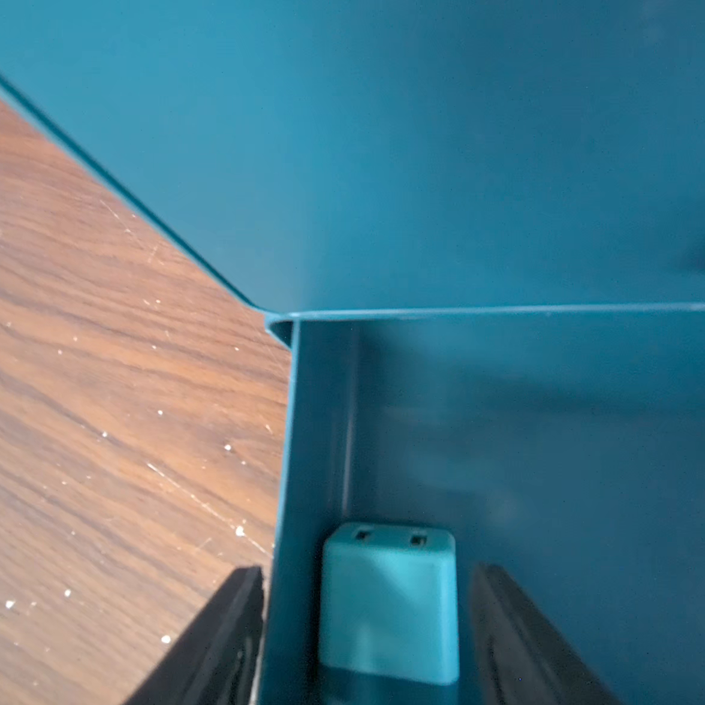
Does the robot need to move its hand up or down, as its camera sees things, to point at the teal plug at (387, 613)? down
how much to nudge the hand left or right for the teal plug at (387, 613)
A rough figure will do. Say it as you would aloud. right by seven millimetres
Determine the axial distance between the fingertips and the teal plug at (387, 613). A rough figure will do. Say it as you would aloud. twelve millimetres
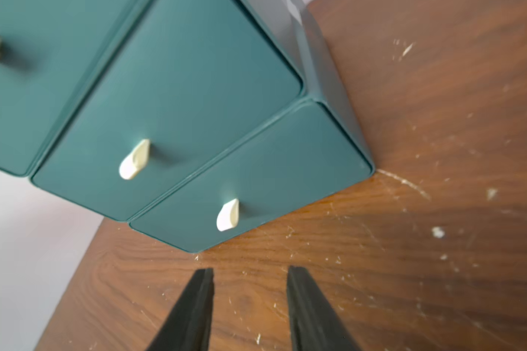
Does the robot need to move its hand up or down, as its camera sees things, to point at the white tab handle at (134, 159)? up
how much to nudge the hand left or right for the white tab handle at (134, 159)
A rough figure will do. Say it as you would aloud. left by sixty millimetres
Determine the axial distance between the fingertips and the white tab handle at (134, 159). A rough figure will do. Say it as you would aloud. fifty-four millimetres
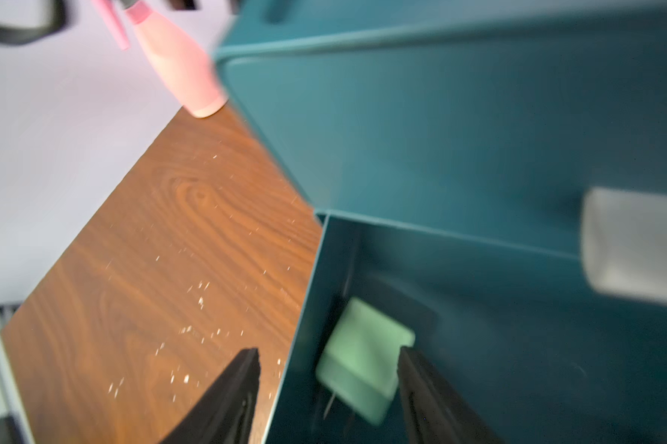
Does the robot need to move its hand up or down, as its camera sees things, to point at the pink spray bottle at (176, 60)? up
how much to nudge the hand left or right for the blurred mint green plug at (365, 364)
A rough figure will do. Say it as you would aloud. right by twenty-one millimetres
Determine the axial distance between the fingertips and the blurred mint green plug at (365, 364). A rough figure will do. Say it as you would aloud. twenty-four millimetres
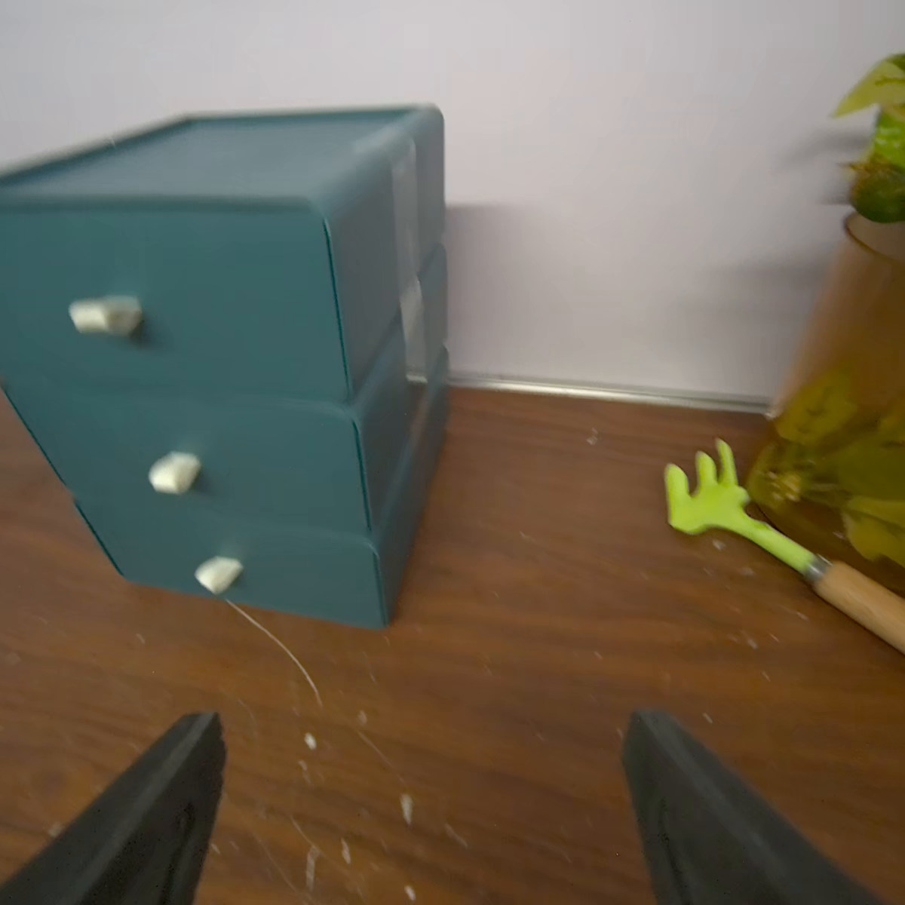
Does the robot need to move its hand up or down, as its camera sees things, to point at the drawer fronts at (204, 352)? up
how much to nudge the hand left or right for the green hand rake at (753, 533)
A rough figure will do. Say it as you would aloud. right by two hundred thirty-two millimetres
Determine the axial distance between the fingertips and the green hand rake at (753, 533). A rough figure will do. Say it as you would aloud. two hundred twenty-two millimetres
